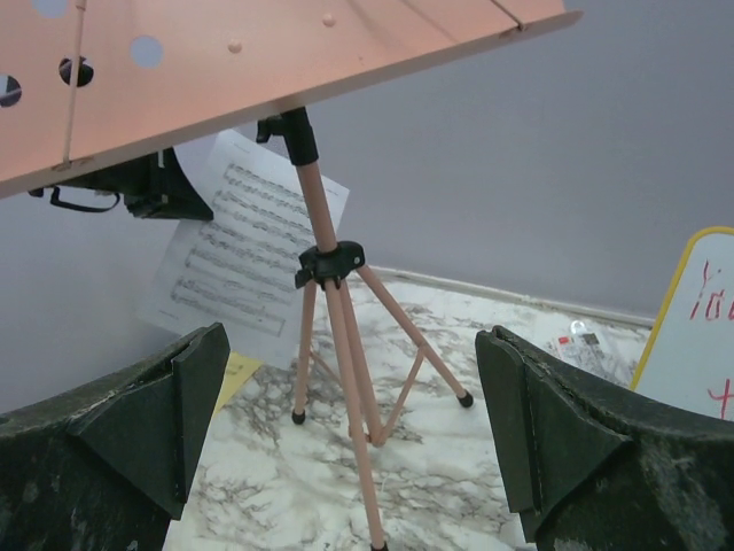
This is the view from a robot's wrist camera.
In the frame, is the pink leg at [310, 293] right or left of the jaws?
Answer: Left.
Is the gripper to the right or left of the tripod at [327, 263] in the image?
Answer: Right.
